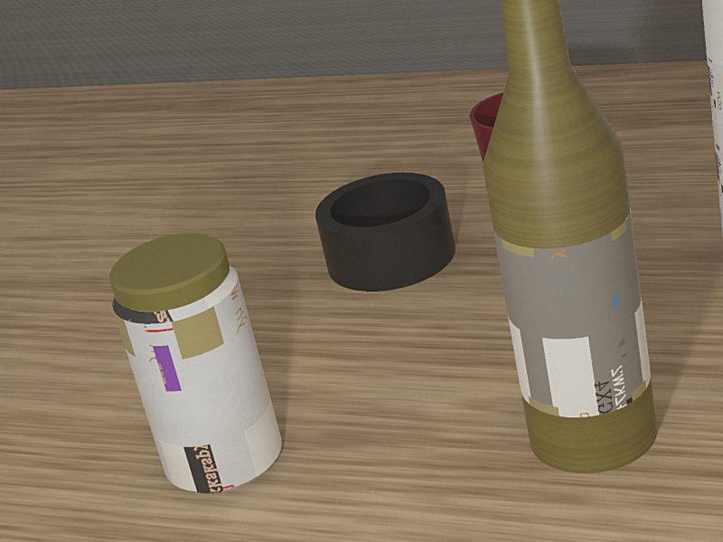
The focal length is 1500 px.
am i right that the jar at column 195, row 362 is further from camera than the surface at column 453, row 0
No
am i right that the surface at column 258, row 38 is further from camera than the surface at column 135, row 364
Yes
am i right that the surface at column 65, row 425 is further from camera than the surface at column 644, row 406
Yes
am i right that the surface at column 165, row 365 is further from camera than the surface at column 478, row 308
No
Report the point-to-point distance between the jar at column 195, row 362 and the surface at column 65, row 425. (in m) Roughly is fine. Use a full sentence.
The distance from the jar at column 195, row 362 to the surface at column 65, row 425 is 0.19 m.
